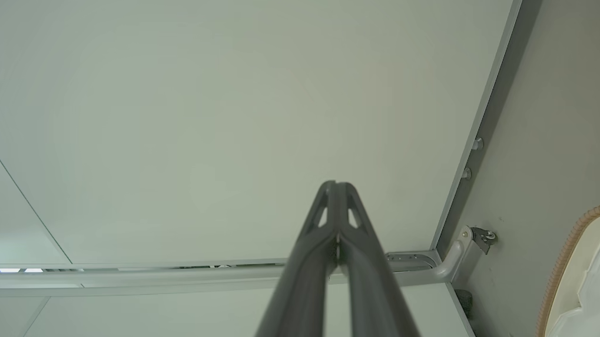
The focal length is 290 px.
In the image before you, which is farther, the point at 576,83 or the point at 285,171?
the point at 285,171

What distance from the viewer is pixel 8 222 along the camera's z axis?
79.9 cm

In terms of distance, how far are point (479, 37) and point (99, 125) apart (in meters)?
0.845

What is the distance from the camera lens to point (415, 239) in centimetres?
90.3

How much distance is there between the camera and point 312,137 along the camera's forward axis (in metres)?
0.699

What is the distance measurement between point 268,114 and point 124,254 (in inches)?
25.95

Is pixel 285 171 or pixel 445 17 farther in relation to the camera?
pixel 285 171

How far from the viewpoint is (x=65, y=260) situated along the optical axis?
2.925ft

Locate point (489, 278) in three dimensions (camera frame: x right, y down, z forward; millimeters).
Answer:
(511, 300, 733)

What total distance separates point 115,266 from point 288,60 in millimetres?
851

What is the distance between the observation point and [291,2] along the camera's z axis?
0.541 meters

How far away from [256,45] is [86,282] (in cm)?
80.4

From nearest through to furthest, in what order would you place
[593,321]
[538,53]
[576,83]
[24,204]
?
[593,321]
[576,83]
[538,53]
[24,204]

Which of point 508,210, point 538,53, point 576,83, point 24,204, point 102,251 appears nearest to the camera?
point 576,83

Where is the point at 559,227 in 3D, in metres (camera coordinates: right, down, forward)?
(0.502, 0.116, 0.505)

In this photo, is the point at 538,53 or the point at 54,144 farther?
the point at 54,144

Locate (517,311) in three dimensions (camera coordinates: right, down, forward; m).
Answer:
(0.510, 0.337, 0.623)

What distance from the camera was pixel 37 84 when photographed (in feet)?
2.043

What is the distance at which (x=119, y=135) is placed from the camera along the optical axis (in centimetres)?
68.9

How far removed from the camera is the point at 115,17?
0.555 m

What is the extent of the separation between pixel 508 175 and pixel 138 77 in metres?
0.857

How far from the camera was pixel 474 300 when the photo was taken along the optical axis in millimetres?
805

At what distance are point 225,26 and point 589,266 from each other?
27.70 inches
